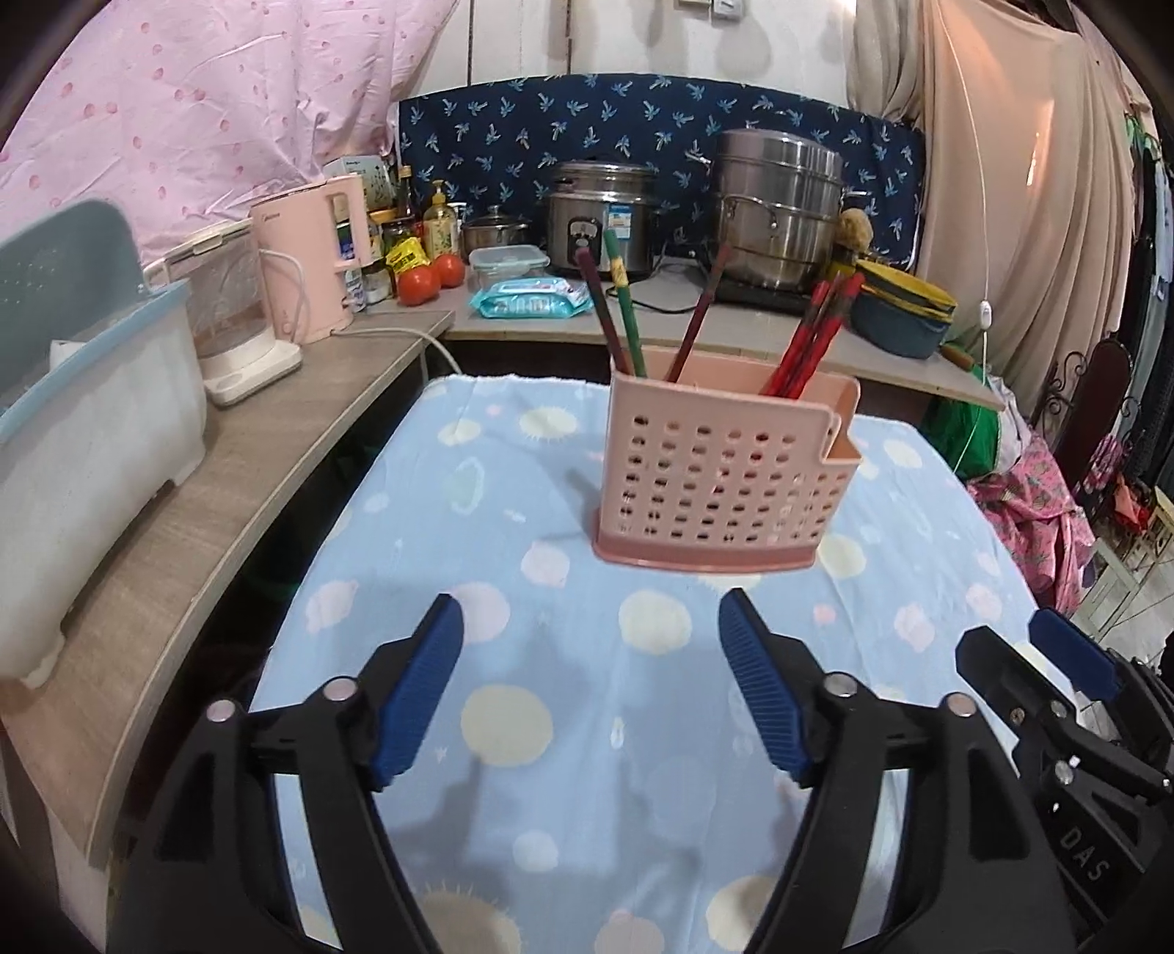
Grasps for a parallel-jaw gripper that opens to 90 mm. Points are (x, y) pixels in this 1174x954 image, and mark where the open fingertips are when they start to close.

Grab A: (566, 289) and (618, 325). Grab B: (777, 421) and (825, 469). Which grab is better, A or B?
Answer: B

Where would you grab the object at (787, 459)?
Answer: [[528, 307], [647, 305]]

